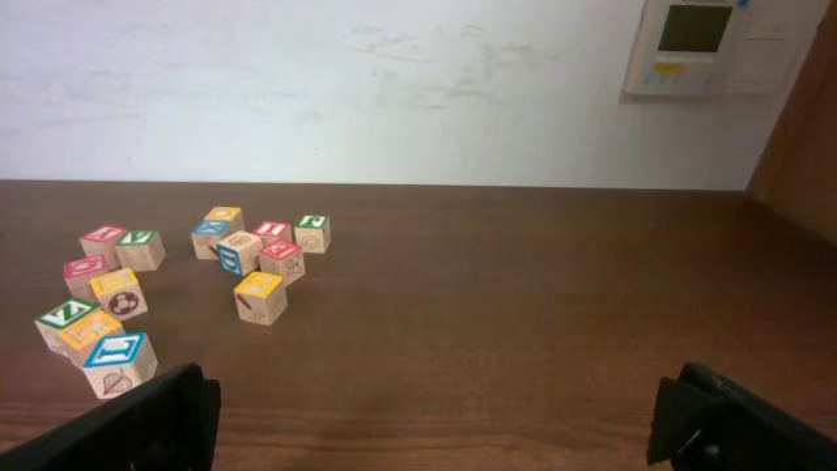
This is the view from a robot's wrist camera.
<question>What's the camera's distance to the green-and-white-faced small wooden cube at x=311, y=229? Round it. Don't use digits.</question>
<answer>forty-five centimetres</answer>
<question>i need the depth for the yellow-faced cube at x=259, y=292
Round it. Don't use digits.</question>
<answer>thirty-five centimetres</answer>
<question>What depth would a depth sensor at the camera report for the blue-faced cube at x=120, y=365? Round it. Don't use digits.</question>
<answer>twenty-eight centimetres</answer>
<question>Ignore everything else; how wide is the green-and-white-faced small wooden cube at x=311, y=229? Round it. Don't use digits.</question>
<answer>four centimetres</answer>
